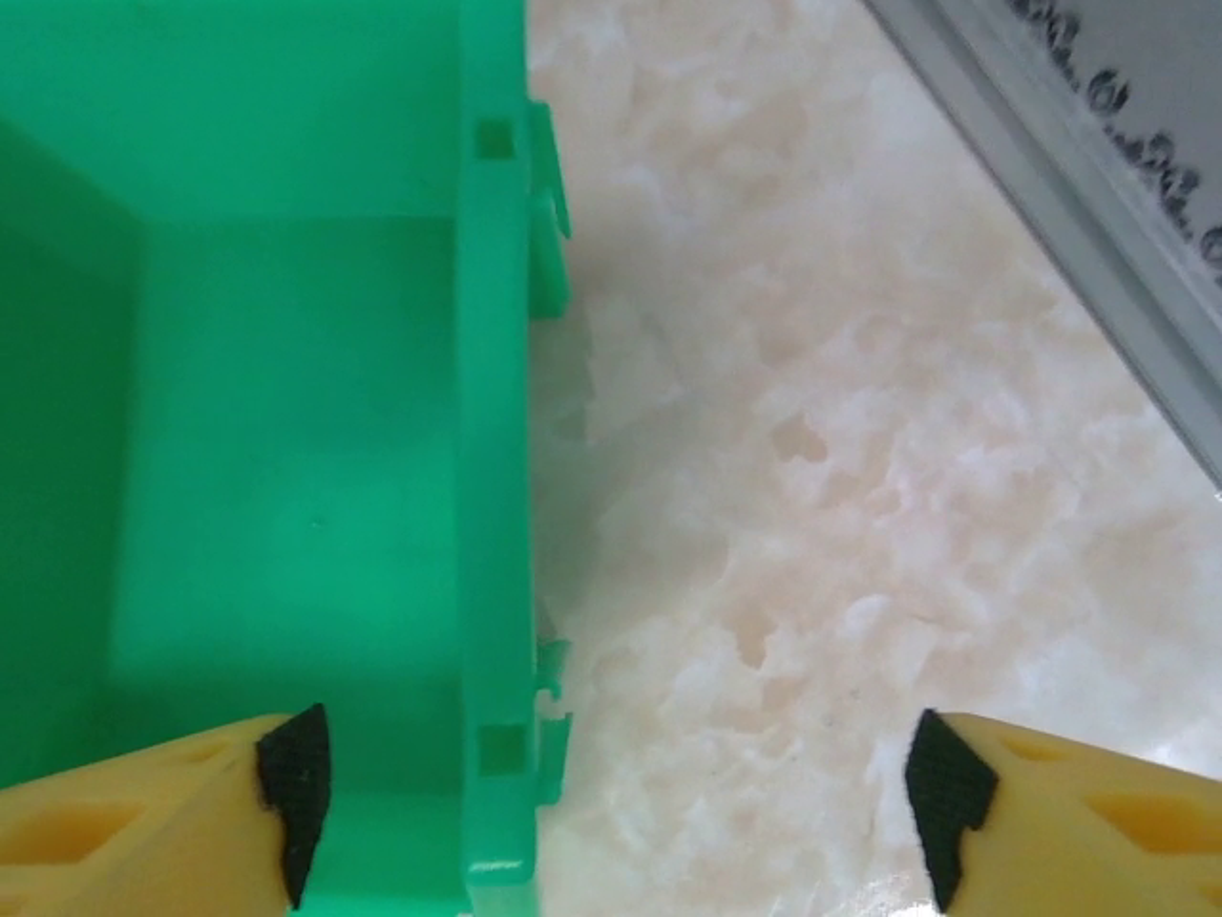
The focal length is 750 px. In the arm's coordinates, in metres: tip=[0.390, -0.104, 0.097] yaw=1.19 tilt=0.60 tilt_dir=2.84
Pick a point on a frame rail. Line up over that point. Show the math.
Frame rail: at (1070, 172)
Spot straight below the gripper: (633, 665)
Gap right in the image ≈ 0.114 m
Gap up in the image ≈ 0.124 m
Image right, in the arm's axes = (cos(yaw), sin(yaw)) = (cos(1.19), sin(1.19)) = (0.372, 0.928)
Image up, in the arm's axes = (-sin(yaw), cos(yaw)) = (-0.928, 0.372)
Move = gap right × image right + gap up × image up = 0.114 × (0.372, 0.928) + 0.124 × (-0.928, 0.372) = (-0.073, 0.152) m
Goal = tip + move = (0.390, -0.104) + (-0.073, 0.152) = (0.317, 0.048) m
Distance to move = √((-0.073)² + 0.152²) = 0.169 m
Already lined up (within 0.02 m)? 0.169 ≥ 0.02, so no
